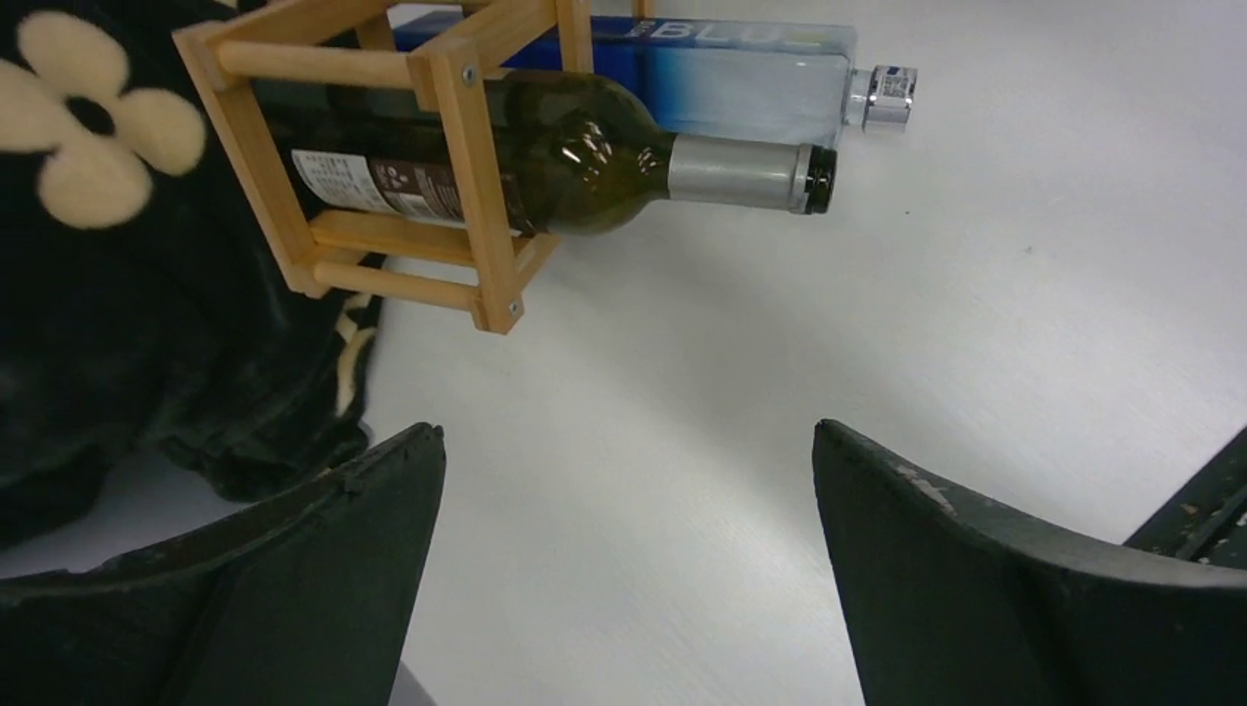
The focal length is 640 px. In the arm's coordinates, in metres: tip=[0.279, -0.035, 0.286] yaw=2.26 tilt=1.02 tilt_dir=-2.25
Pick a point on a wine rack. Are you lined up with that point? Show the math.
Wine rack: at (262, 44)
Going straight down, the gripper lands at: (760, 426)
Gap right in the picture ≈ -0.165 m
Gap up in the picture ≈ 0.152 m
Picture right, in the arm's axes = (cos(yaw), sin(yaw)) = (cos(2.26), sin(2.26)) = (-0.636, 0.772)
Picture up, in the arm's axes = (-sin(yaw), cos(yaw)) = (-0.772, -0.636)
Move = gap right · picture right + gap up · picture up = -0.165 · (-0.636, 0.772) + 0.152 · (-0.772, -0.636) = (-0.012, -0.224) m
Target = tip + move = (0.279, -0.035) + (-0.012, -0.224) = (0.267, -0.259) m
Distance to move = √((-0.012)² + (-0.224)²) = 0.224 m
Lined up (within 0.02 m)? 0.224 ≥ 0.02, so no
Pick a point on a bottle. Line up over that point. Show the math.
Bottle: at (590, 161)
Going straight down, the gripper lands at: (760, 426)
Gap right in the picture ≈ -0.050 m
Gap up in the picture ≈ 0.115 m
Picture right, in the arm's axes = (cos(yaw), sin(yaw)) = (cos(2.26), sin(2.26)) = (-0.636, 0.772)
Picture up, in the arm's axes = (-sin(yaw), cos(yaw)) = (-0.772, -0.636)
Move = gap right · picture right + gap up · picture up = -0.050 · (-0.636, 0.772) + 0.115 · (-0.772, -0.636) = (-0.057, -0.112) m
Target = tip + move = (0.279, -0.035) + (-0.057, -0.112) = (0.222, -0.147) m
Distance to move = √((-0.057)² + (-0.112)²) = 0.126 m
Already lined up (within 0.02 m)? 0.126 ≥ 0.02, so no
